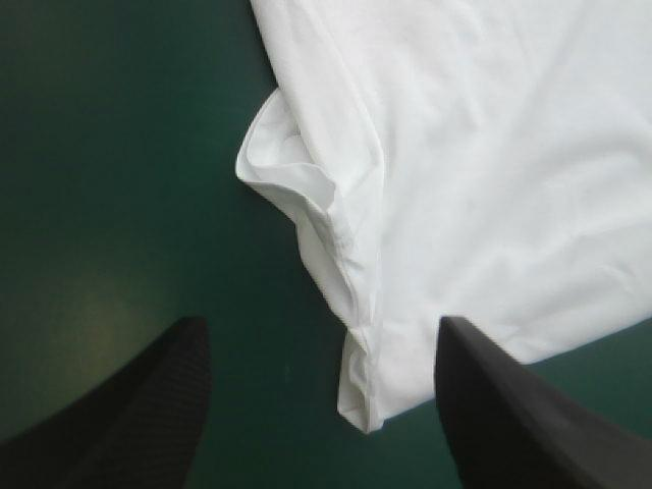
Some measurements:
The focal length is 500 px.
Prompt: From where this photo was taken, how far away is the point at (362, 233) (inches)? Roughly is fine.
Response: 11 in from the camera.

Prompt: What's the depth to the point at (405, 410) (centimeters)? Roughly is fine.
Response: Roughly 27 cm.

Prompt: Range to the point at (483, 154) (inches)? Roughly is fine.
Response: Approximately 11 in.

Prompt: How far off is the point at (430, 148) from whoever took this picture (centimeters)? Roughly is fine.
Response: 28 cm from the camera.

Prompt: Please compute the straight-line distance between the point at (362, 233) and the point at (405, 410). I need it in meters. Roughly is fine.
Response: It comes to 0.10 m.

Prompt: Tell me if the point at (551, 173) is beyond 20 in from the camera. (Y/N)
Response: N

